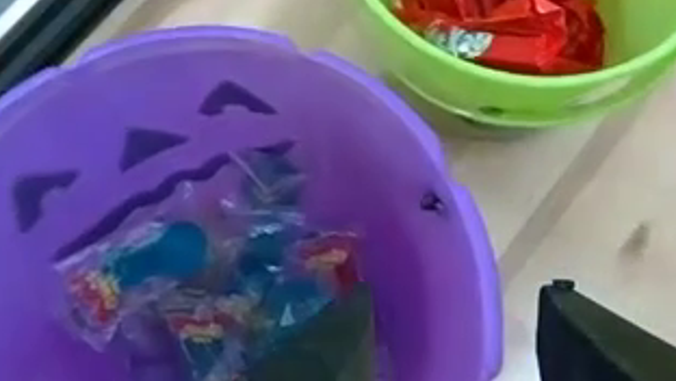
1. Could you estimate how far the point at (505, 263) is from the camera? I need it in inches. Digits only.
12.9
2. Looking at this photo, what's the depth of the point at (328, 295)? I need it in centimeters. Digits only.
31.0
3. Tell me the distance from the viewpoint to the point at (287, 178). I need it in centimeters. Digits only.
30.2
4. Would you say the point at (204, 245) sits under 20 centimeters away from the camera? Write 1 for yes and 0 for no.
0
